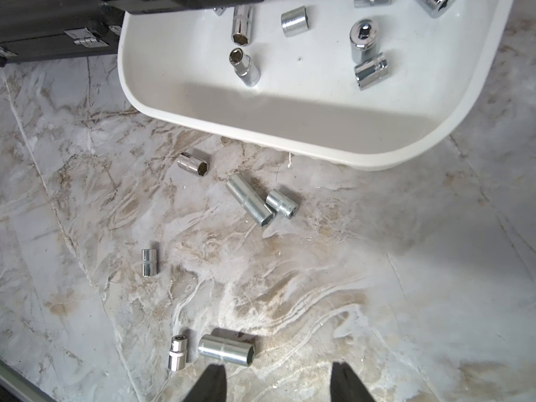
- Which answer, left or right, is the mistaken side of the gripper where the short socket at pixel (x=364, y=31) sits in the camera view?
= left
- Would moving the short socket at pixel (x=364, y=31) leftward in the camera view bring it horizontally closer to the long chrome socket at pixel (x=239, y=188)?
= yes
